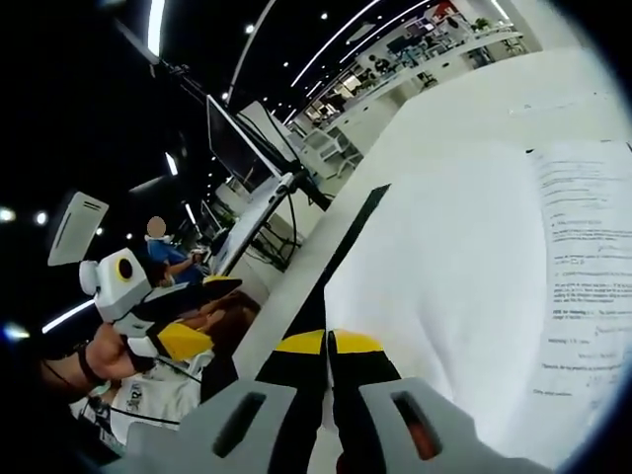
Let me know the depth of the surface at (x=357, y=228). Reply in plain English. Around 343 millimeters.
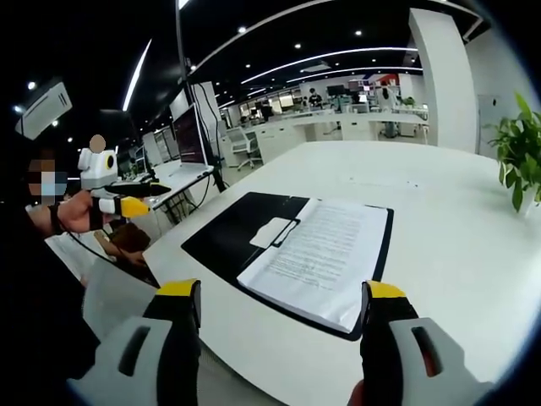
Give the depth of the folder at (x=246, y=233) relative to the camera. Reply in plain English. The camera is 445 millimeters from the folder at (x=246, y=233).
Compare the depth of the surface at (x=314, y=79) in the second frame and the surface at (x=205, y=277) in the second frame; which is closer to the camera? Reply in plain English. Pretty sure it's the surface at (x=205, y=277) in the second frame.
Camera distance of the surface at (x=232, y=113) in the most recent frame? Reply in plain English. It's roughly 4907 millimeters from the lens.
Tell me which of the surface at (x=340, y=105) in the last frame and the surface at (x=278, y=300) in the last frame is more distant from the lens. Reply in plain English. The surface at (x=340, y=105) in the last frame, by depth.
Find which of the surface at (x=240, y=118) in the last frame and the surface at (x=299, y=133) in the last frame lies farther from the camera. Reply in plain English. The surface at (x=240, y=118) in the last frame, I'd say.
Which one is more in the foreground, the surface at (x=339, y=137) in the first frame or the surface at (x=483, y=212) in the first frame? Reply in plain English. The surface at (x=483, y=212) in the first frame, it seems.
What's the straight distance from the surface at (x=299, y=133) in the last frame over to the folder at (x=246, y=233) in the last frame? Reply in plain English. Approximately 2652 millimeters.
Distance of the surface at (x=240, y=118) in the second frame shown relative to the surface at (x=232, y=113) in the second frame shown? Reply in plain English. The distance is about 326 millimeters.
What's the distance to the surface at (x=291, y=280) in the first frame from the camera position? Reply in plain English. About 398 millimeters.
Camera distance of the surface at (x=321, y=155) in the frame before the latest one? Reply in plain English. The camera is 3135 millimeters from the surface at (x=321, y=155) in the frame before the latest one.
